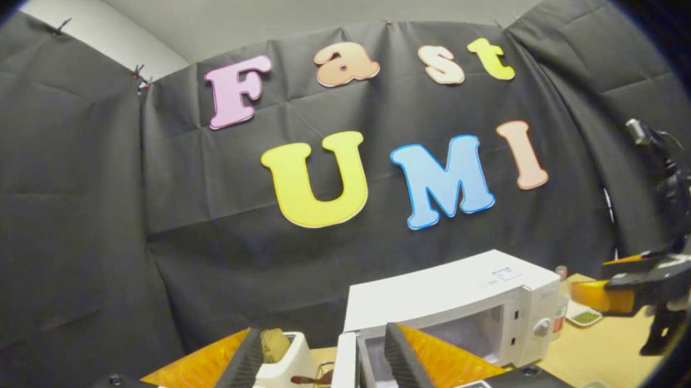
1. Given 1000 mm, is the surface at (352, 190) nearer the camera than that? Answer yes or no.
Yes
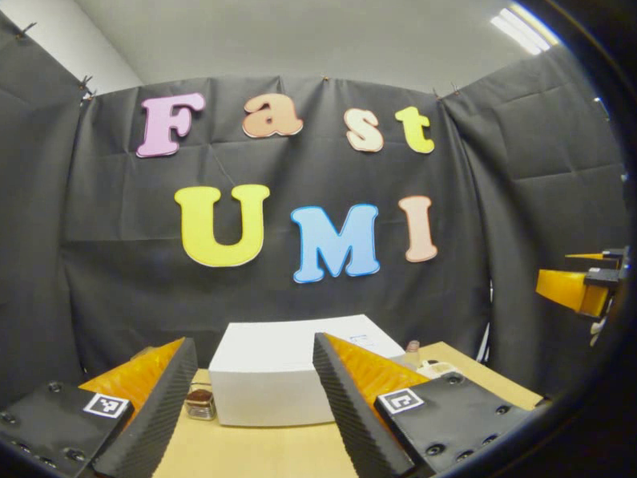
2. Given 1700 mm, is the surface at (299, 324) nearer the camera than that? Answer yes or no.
Yes
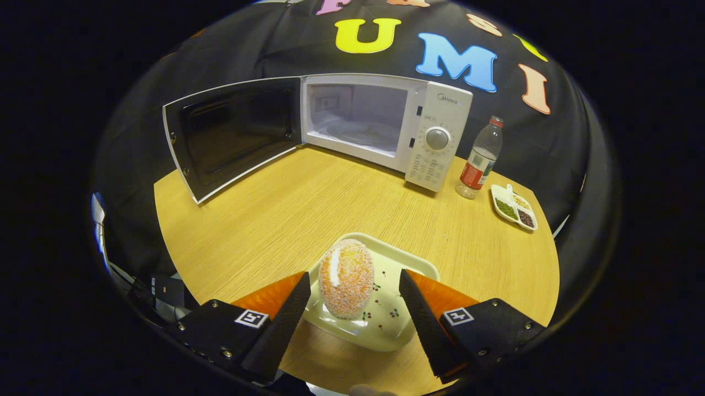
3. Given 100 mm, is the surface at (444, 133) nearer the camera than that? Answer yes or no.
No
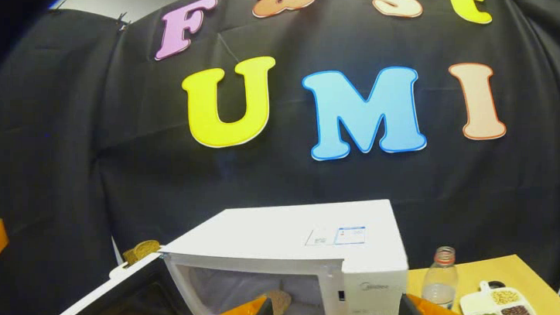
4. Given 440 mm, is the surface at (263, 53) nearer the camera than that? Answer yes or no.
No
